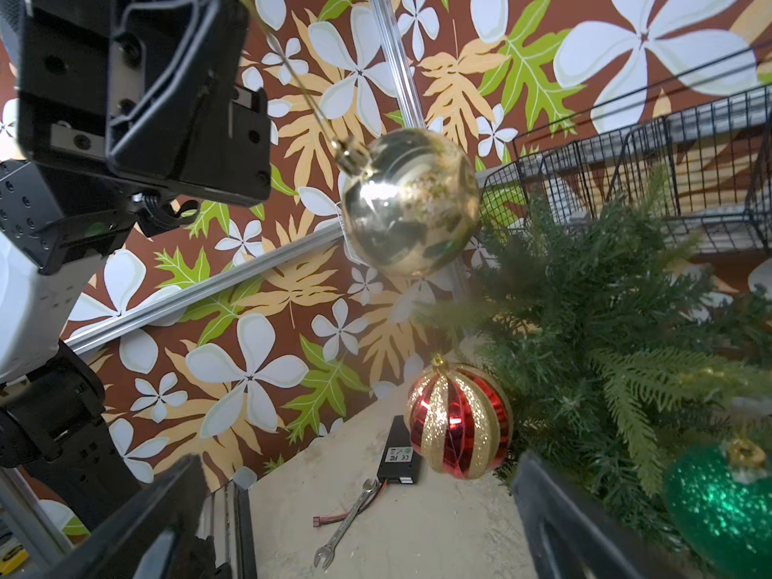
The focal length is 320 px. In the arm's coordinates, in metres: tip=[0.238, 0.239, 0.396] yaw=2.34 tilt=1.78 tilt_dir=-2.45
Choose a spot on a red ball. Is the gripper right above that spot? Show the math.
Red ball: pixel (457, 417)
Where the gripper would land: below the image
Error right in the image ~ 0.041 m
Error up in the image ~ 0.107 m
Image right, in the arm's axes = (cos(yaw), sin(yaw)) = (cos(2.34), sin(2.34)) = (-0.696, 0.718)
Image up, in the arm's axes = (-sin(yaw), cos(yaw)) = (-0.718, -0.696)
Move = error right * image right + error up * image up = 0.041 * (-0.696, 0.718) + 0.107 * (-0.718, -0.696) = (-0.105, -0.045) m
Goal = tip + move = (0.238, 0.239) + (-0.105, -0.045) = (0.133, 0.194) m
Distance to move = sqrt((-0.105)**2 + (-0.045)**2) = 0.114 m
Lined up (within 0.02 m)? 0.114 >= 0.02, so no
